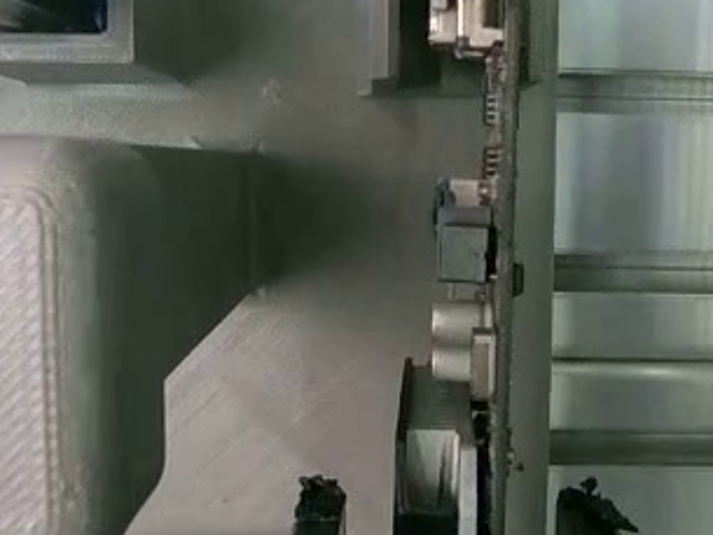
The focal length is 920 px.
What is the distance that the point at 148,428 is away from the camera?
0.068m

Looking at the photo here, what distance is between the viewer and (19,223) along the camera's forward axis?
57 millimetres

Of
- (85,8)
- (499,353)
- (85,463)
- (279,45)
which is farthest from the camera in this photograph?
(279,45)

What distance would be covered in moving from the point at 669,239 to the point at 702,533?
69 millimetres

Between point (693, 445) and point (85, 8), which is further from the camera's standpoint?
point (693, 445)

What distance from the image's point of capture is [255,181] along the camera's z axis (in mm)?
196

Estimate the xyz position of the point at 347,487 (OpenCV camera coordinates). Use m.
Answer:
(-0.002, 0.048, 0.206)

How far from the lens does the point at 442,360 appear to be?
133 mm

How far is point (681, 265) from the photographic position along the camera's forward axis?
0.665 ft

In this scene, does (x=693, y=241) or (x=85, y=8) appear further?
(x=693, y=241)

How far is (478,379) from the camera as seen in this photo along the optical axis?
0.404 feet

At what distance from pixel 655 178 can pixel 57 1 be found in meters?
0.128

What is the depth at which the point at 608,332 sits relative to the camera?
205mm

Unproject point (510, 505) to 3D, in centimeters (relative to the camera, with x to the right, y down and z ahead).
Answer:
(3.4, 5.3, 20.4)

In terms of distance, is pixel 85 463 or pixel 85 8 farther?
pixel 85 8

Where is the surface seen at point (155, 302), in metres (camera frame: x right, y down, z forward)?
(-0.015, 0.003, 0.071)

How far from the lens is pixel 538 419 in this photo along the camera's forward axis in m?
0.203

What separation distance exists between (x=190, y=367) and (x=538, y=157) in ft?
0.290

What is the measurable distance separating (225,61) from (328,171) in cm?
3.1

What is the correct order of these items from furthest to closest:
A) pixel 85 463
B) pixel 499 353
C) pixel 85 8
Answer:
pixel 85 8
pixel 499 353
pixel 85 463

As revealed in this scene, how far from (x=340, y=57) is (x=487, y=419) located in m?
0.094

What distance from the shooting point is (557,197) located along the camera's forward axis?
0.202m

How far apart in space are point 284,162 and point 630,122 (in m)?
0.076
